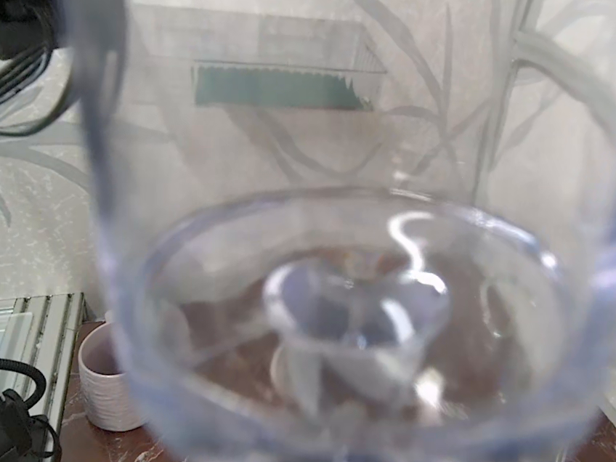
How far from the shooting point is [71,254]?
767 mm

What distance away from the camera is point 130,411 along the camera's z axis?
597 millimetres

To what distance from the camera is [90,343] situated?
23.96 inches

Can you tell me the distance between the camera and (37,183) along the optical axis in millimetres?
699

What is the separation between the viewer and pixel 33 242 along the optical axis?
0.742 m

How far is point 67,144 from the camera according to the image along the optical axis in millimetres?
680
